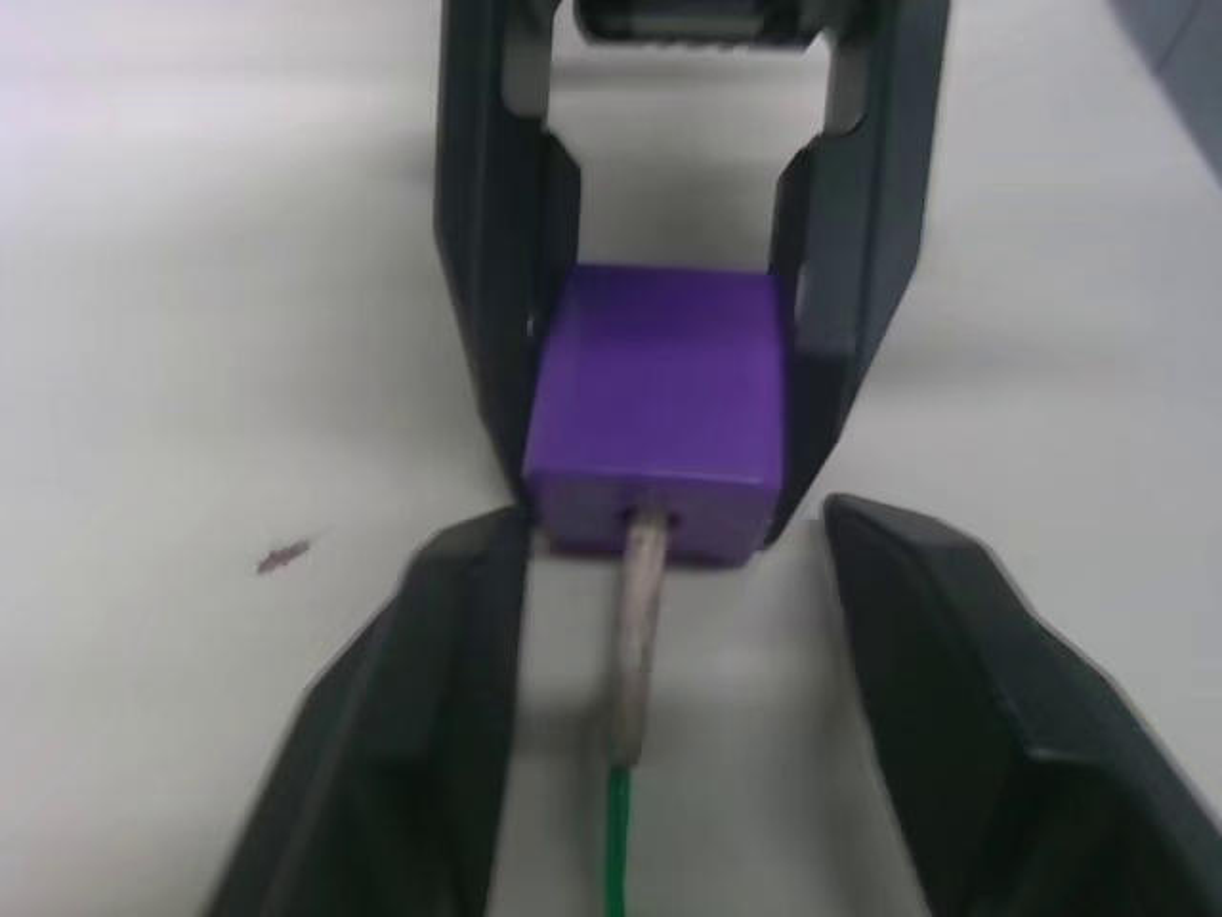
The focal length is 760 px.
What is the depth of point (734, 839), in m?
0.083
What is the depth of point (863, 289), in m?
0.088
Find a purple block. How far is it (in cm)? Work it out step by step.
Pixel: (659, 396)
Edges: (534, 407), (782, 420)
Size in pixels = √((782 - 534)² + (420 - 407)²) = 248 px
True size ≈ 2.8 cm
Distance = focal length × true size / size in pixels = 760 × 2.8 / 248 = 8.6 cm
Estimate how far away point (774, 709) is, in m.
0.091
